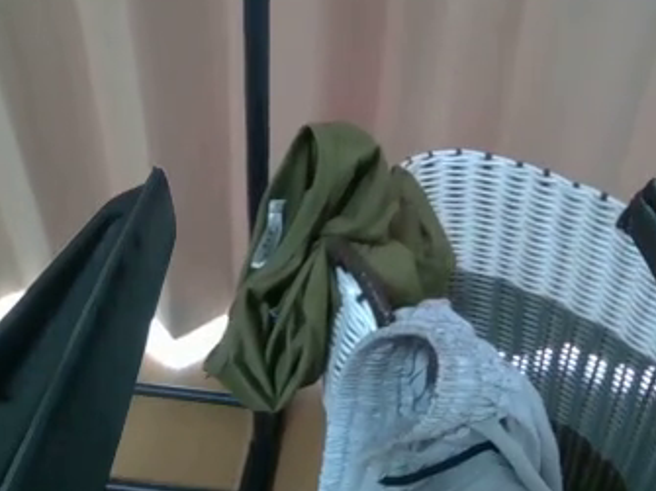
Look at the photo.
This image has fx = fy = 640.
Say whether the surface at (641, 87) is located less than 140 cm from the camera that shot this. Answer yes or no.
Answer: Yes
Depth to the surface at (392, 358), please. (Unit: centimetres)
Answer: It's about 36.8 cm away.
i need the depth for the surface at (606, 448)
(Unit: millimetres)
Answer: Approximately 676 mm.
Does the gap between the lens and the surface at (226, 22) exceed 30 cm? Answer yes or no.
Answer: Yes
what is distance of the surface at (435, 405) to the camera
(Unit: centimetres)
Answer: Looks like 32.8 cm.
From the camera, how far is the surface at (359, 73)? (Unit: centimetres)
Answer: Close to 80.5 cm.
